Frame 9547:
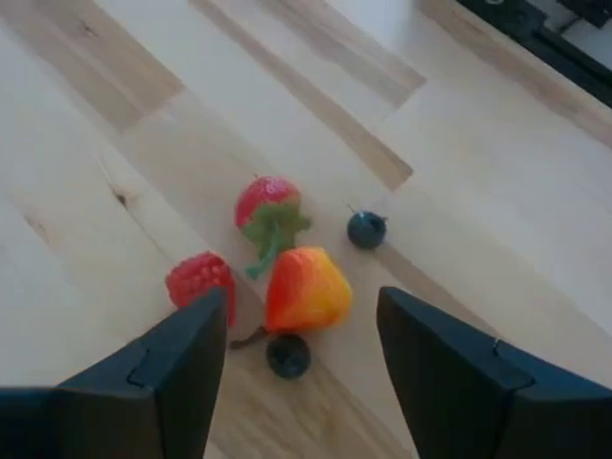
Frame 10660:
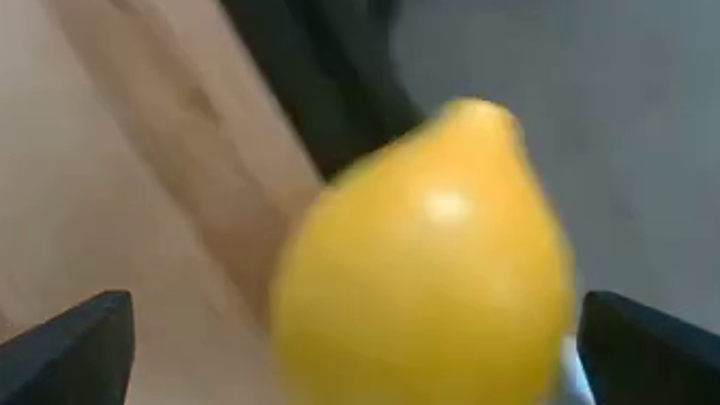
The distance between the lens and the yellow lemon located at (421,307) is 92 mm.
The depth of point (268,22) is 114 mm.
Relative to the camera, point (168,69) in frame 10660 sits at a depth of 109 mm.
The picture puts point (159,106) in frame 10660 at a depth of 109 mm.
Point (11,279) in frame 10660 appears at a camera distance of 105 mm.
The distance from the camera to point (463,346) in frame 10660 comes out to 92 mm.
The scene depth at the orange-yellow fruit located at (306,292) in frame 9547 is 131 mm.
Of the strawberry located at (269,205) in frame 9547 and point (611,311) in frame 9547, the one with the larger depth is point (611,311) in frame 9547.
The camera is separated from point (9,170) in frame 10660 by 103 mm.
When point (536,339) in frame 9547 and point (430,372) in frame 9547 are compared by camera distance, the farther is point (536,339) in frame 9547.
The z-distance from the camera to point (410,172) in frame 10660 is 98 mm.
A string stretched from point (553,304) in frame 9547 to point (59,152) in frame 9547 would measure 209 mm.
